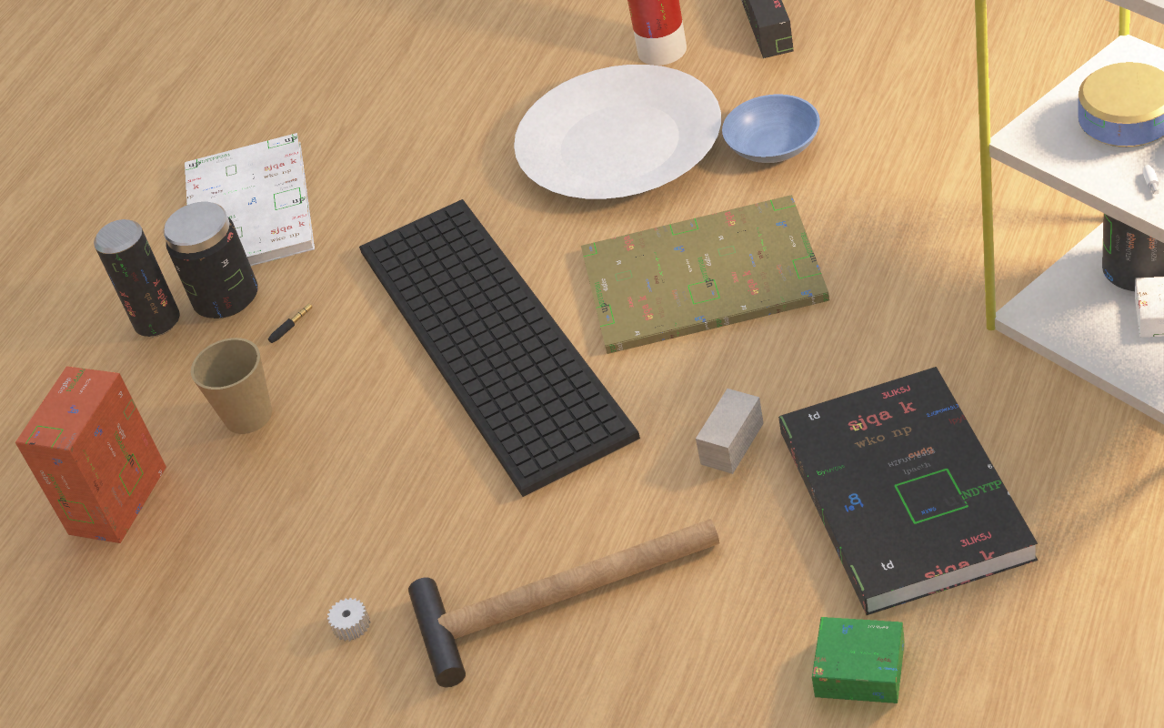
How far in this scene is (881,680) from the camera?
5.225ft

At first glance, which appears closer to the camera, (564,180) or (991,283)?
(991,283)

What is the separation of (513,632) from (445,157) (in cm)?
70.7

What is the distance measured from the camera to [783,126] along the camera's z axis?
2162mm

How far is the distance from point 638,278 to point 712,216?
117 millimetres

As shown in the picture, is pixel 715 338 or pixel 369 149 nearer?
pixel 715 338

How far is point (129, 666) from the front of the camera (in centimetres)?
178.5

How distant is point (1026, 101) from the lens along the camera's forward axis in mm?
2125

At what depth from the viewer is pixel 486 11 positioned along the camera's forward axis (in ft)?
7.982

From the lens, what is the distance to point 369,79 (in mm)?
2374

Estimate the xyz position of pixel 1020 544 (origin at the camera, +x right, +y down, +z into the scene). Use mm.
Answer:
(385, 158, 1673)

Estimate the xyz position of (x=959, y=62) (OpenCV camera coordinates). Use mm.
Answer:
(435, -347, 2193)

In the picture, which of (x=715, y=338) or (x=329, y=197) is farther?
(x=329, y=197)

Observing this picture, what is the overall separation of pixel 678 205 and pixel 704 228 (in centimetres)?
6.5

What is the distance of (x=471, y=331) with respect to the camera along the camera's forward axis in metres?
1.997

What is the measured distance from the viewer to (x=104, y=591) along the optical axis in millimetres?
1857

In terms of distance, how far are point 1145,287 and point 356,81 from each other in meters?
1.022

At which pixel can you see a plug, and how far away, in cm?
[1150,178], 164.2 cm
